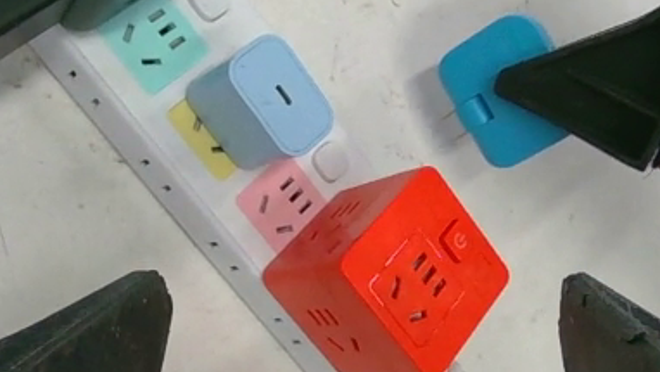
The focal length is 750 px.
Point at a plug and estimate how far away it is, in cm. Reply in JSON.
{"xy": [254, 97], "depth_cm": 26.0}
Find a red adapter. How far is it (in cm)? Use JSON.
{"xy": [387, 279], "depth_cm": 26.1}
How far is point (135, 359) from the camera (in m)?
0.131
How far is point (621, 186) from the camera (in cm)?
50.6
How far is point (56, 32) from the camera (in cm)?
26.7
